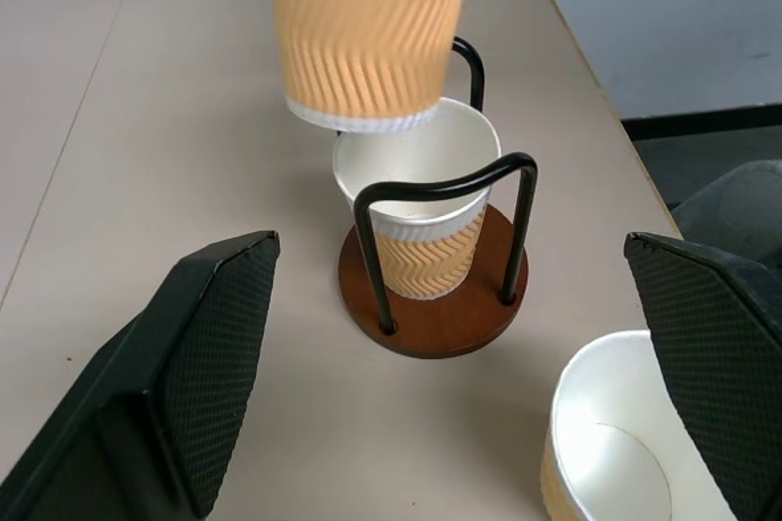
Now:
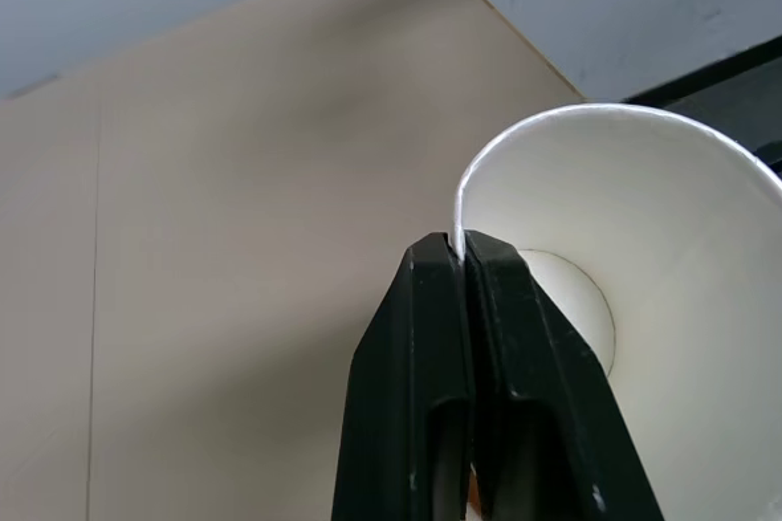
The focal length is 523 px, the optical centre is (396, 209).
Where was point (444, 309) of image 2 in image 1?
on the gripper
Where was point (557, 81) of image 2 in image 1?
[558, 21]
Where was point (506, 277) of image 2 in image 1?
on the gripper
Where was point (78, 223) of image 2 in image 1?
[95, 37]
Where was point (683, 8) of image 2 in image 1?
[731, 41]
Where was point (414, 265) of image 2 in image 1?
on the gripper
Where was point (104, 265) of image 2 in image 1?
[105, 74]
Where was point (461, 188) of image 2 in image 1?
moved
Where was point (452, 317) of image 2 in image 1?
on the gripper
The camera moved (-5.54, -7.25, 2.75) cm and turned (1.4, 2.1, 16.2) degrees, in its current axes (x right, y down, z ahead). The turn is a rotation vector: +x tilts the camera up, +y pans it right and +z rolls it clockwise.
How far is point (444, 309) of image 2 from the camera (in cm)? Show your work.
Match in image 1: it moves with the camera, so can't triangulate
Estimated depth ≈ 6.8 cm
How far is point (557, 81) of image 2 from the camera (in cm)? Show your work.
Match in image 1: (558, 21)
Lens distortion: small
Without the rotation = (558, 21) rotated by (-1.4, -2.1, -16.2) degrees = (480, 2)
Disparity in y = 2 - 81 = -79 px
Pixels from centre = 2 - 209 = -207 px
Depth = (focal length * move down - pixels from centre * move ahead) / disparity = (523 * (-7.25) - (-207) * 2.75) / (-79) = (-3791.75 - (-569.25)) / (-79) = -3222.5 / (-79) = 40.8 cm
